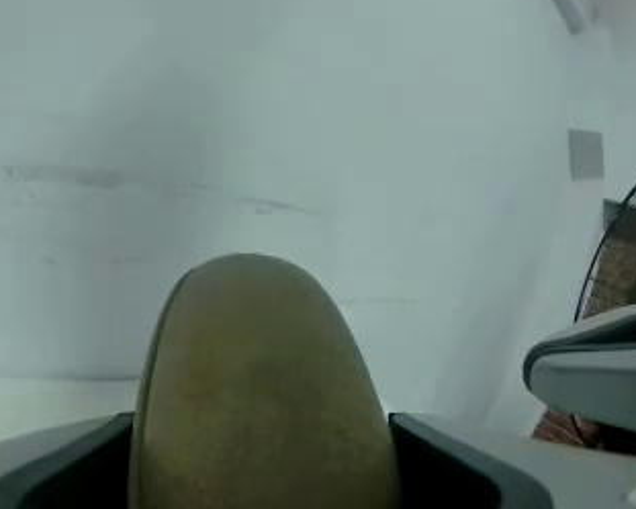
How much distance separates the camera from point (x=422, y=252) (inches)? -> Approx. 25.7 in.
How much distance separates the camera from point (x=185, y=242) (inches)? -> Approx. 14.6 in.
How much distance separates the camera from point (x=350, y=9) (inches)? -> Approx. 16.8 in.
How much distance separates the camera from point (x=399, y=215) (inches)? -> Approx. 23.1 in.
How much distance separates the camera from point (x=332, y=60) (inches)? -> Approx. 17.0 in.
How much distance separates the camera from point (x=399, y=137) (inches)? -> Approx. 21.4 in.
